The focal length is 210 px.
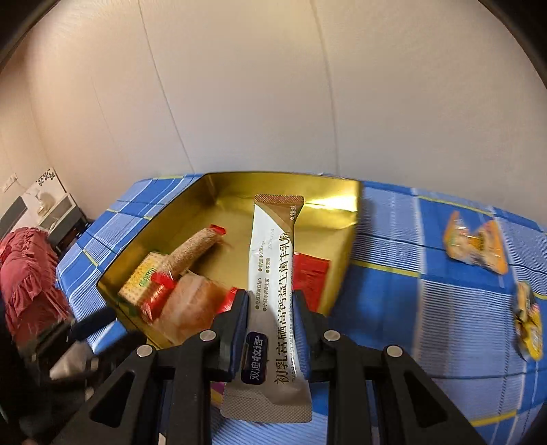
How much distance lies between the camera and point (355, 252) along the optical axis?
0.229 m

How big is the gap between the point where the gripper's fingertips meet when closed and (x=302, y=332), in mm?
49

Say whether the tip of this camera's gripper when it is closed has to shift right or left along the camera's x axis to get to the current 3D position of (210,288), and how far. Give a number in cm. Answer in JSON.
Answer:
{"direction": "left", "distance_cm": 5.9}

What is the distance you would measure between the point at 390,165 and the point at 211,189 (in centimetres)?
33.4

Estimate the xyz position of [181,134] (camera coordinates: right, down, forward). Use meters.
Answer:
(-0.225, -0.266, 0.461)

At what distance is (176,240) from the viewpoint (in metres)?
0.319

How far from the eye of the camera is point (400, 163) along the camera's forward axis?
0.307 m

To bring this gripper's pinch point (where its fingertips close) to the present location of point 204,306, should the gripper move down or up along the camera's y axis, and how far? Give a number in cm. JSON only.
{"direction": "down", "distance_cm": 2.9}

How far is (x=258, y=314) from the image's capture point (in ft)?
0.355

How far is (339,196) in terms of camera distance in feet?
0.894

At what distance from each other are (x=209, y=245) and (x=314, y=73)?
32.0 cm

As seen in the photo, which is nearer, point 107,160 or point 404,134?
point 404,134

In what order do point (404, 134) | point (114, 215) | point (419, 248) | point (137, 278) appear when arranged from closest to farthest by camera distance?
point (419, 248)
point (137, 278)
point (404, 134)
point (114, 215)

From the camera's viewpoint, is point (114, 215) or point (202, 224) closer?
point (202, 224)

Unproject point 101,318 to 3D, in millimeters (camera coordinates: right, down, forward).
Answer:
(-155, 74, 138)

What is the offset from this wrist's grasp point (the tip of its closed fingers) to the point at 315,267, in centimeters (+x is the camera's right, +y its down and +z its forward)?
(4.5, -0.7, 7.3)

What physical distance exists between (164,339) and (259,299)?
0.477ft

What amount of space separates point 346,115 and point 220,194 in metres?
0.269

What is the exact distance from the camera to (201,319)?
0.592 ft

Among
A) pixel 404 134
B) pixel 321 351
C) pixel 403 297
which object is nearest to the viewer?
pixel 321 351

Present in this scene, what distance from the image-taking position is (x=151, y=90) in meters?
0.384

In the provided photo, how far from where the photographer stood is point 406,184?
0.326 metres

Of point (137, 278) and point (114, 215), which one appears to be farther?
point (114, 215)

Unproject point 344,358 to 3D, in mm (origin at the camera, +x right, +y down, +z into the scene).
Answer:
(26, 42, 62)

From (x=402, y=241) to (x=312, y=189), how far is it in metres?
0.143

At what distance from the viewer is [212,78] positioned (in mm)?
327

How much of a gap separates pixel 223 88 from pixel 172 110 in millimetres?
170
